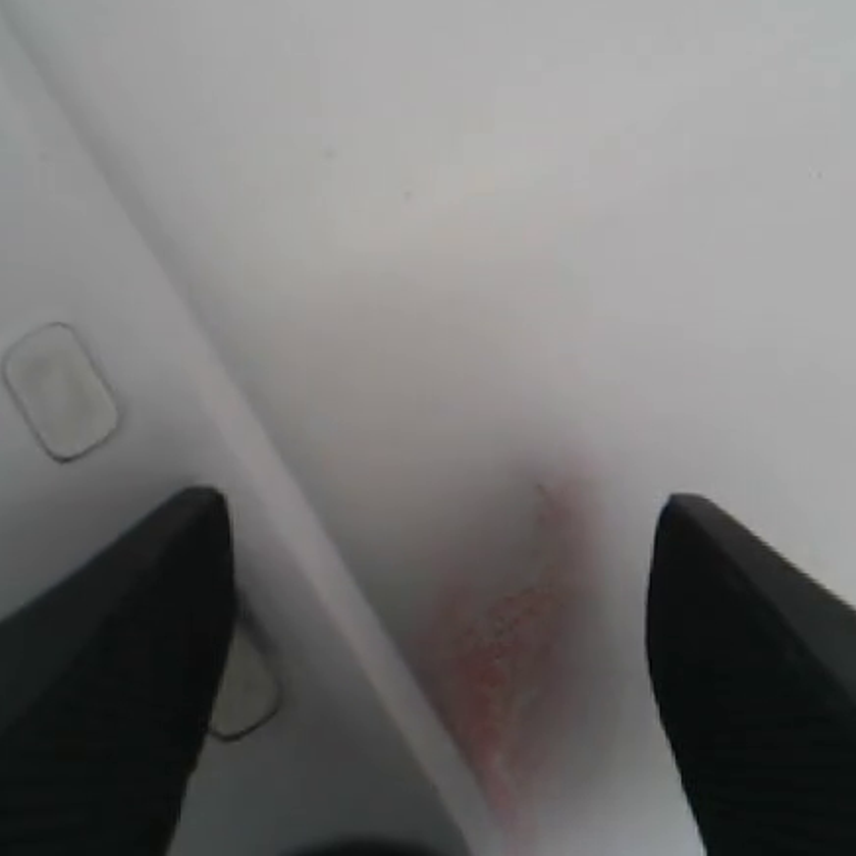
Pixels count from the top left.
**Question:** Can you see if the end switch at <246, 686> is left of the fingertips? (yes/no)
**Answer:** yes

**Question:** Measure the sideways offset of the faint reddish stain at <501, 642> from the jaws. (Unit: millimetres) Use signs: + is right.
**Answer:** 9

**Question:** What's the along-axis gap between the gripper tips and the faint reddish stain at <501, 642>? (Unit: millimetres)
**Answer:** 14

